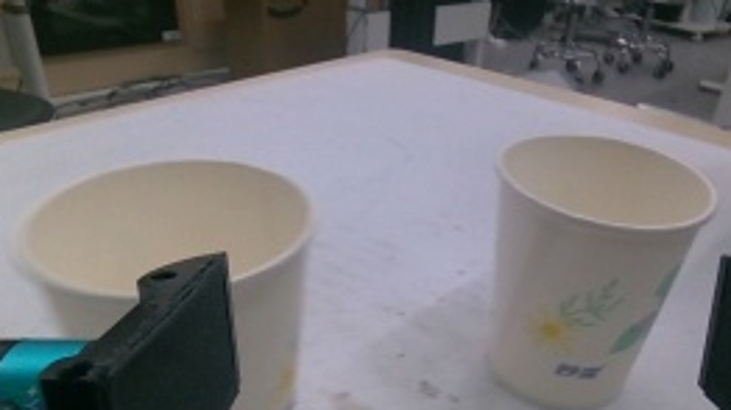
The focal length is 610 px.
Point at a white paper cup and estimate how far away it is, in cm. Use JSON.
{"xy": [606, 205], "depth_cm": 22.7}
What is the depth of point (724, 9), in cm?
467.2
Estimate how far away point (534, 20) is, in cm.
418.9
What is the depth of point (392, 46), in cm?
143.2
